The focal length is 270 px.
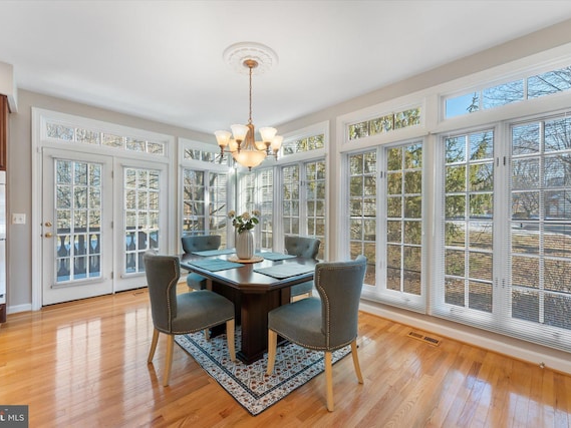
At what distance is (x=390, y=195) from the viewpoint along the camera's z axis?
323 centimetres

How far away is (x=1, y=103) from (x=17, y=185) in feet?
3.14

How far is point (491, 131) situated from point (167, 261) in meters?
3.04

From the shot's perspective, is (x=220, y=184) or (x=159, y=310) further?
(x=220, y=184)

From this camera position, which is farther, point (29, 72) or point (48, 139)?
point (48, 139)

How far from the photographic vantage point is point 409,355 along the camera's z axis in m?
2.40

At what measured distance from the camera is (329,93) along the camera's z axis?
133 inches

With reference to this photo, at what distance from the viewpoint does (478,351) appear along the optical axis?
248 cm

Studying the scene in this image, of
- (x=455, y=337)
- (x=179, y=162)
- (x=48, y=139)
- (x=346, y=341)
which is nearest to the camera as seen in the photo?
(x=346, y=341)

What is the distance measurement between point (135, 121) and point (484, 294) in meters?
4.90

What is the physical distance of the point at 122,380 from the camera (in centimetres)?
196

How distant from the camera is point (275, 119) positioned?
14.1ft

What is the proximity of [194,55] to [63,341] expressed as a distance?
9.76 ft

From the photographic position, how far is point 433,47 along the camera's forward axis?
2459 mm

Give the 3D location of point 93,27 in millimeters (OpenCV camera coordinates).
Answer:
(-1539, -1497, 2132)

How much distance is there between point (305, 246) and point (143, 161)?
287cm

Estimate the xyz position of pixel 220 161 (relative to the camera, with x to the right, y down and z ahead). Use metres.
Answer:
(-1.24, -0.99, 5.09)

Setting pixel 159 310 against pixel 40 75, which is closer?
pixel 159 310

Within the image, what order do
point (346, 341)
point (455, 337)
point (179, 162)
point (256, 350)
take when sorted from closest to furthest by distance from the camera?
point (346, 341) < point (256, 350) < point (455, 337) < point (179, 162)

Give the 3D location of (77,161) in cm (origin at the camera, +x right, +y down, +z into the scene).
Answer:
(-281, -71, 359)

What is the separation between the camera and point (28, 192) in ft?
10.6

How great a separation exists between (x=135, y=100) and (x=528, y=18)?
161 inches

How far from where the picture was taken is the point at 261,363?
2200 mm
